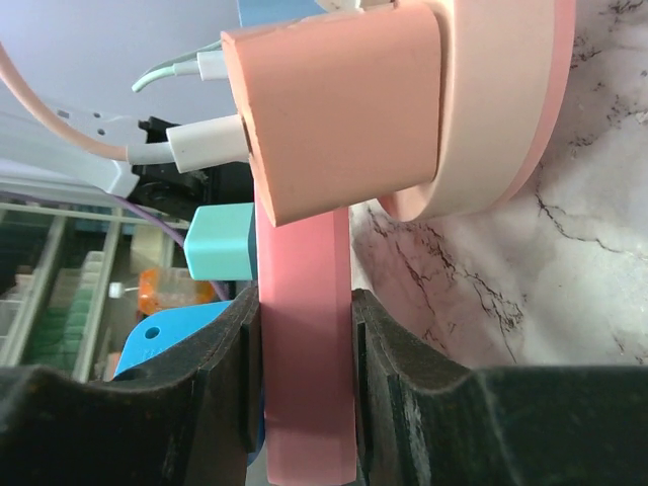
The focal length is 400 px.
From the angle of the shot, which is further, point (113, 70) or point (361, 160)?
point (113, 70)

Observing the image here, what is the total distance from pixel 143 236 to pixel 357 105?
256.3cm

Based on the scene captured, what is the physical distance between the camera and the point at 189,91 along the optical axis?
0.648 meters

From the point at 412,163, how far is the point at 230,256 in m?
0.114

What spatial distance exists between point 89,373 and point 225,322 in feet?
6.807

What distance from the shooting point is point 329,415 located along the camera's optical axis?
4.83 inches

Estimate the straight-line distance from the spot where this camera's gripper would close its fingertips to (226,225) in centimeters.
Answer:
6.7

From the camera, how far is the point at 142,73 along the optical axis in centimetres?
61.4

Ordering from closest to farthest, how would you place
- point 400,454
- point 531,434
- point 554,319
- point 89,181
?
1. point 531,434
2. point 400,454
3. point 554,319
4. point 89,181

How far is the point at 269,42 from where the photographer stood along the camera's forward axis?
0.254ft

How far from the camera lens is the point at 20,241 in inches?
85.42

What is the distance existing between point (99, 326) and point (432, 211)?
2.247 metres

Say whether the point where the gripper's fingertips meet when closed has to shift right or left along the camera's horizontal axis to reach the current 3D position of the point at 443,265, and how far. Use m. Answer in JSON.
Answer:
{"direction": "right", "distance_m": 0.057}

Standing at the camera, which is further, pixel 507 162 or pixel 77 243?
pixel 77 243

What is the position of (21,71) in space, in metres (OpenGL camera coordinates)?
(-0.449, 0.256, -0.578)

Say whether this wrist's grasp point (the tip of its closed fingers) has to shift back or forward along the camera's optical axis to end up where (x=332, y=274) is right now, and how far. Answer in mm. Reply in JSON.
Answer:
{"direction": "back", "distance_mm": 25}

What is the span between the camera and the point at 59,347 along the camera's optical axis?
6.081ft

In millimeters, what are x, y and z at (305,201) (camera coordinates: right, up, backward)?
(-5, 10, -92)

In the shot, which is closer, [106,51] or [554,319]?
[554,319]

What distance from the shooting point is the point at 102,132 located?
13.90 inches

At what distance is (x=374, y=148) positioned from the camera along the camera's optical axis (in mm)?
89

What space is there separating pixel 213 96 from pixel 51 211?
2.185 metres

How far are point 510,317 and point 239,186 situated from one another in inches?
13.47

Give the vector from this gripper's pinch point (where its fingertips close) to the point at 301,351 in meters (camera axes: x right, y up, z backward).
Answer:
(-0.002, -0.013, 0.026)

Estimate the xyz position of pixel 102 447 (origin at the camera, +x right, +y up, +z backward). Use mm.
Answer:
(-24, -21, -42)

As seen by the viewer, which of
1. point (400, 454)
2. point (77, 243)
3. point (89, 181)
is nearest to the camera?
point (400, 454)

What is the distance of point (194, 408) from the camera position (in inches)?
2.37
